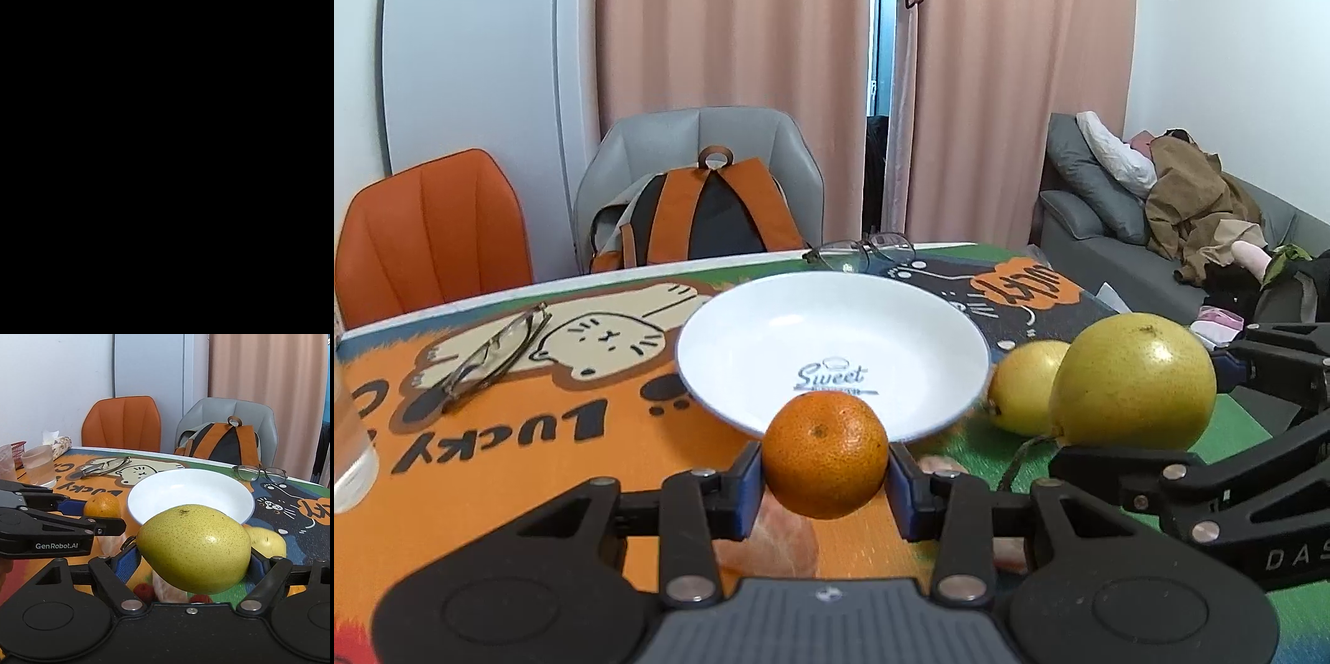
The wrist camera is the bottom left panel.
Operator: How far is pixel (54, 639) from where the picture was taken? Tell me briefly.
Robot: That's 3.9 cm.
Operator: Can you tell how far the plate at (189, 492) is from the camera? Tell me briefly.
Robot: 38.7 cm, roughly.
Operator: Tell me the distance from the viewpoint to the large yellow-green pear at (194, 548). Tell me briefly.
Robot: Its depth is about 10.1 cm.
Operator: Figure out whether pixel (287, 447) or pixel (166, 409) is nearer the camera. Tell me briefly.
Robot: Pixel (166, 409), by the look of it.
Operator: How far away does pixel (119, 526) sit from the point where this was shot? Tell me briefly.
Robot: The camera is 19.8 cm from pixel (119, 526).
Operator: Of pixel (106, 490) and pixel (285, 356), which sits deeper in the scene? Tell me briefly.
Robot: Probably pixel (285, 356).
Operator: depth from camera for pixel (275, 380)
Tell me briefly.
Robot: About 112.2 cm.
